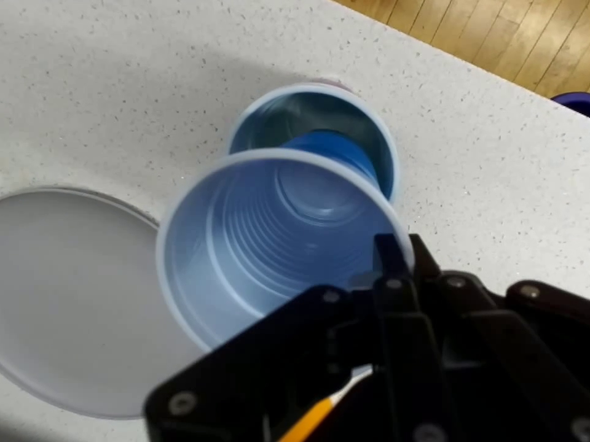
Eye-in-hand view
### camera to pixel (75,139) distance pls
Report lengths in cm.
roughly 38.5 cm

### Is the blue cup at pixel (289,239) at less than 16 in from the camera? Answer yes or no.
yes

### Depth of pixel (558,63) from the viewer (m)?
roughly 0.987 m

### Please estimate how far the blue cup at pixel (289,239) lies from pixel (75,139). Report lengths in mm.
roughly 248 mm

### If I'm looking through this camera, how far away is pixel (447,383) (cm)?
roughly 8.3 cm

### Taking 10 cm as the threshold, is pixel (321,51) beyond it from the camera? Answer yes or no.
yes

